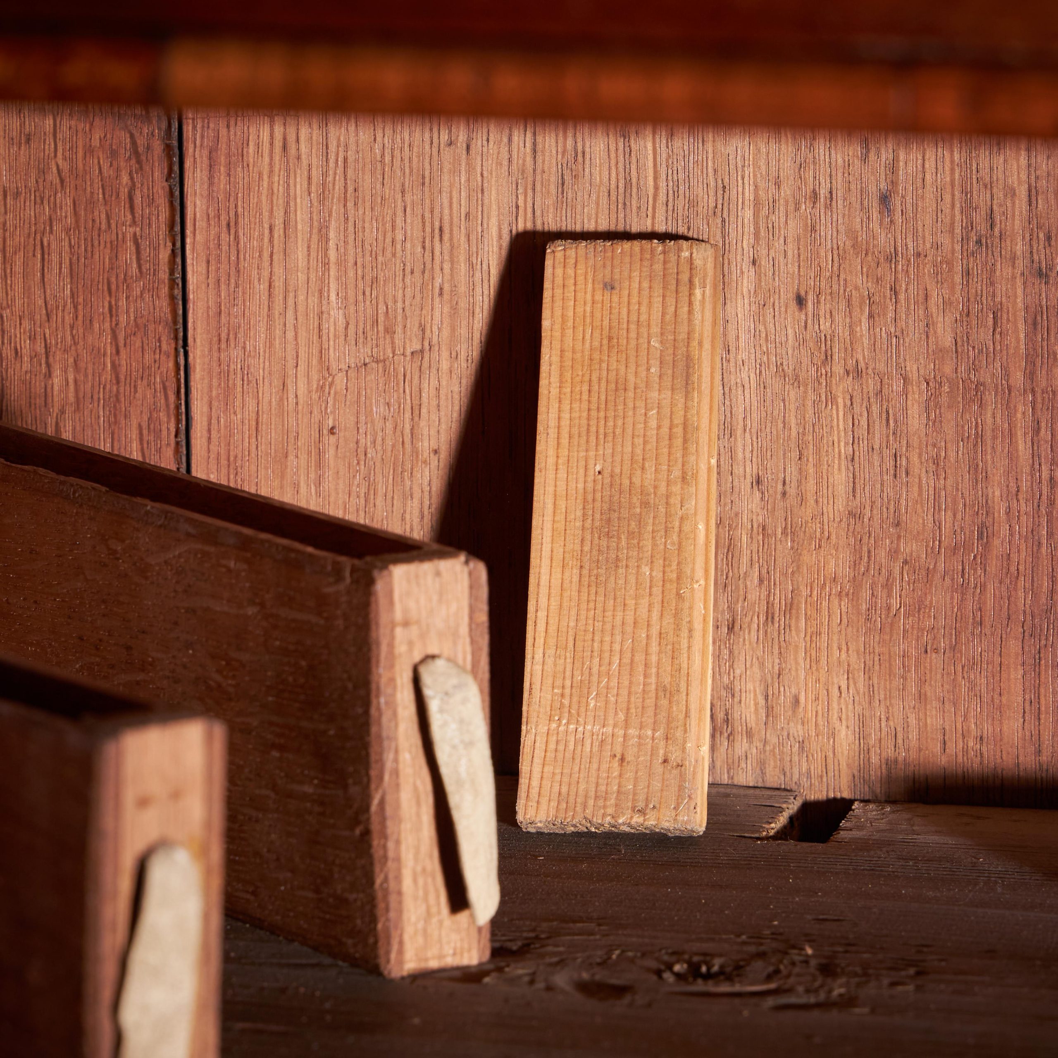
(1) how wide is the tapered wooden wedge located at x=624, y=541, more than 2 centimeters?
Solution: yes
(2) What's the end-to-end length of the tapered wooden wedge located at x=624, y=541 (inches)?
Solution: 4.2
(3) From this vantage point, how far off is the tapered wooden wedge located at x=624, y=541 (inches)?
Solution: 12.4
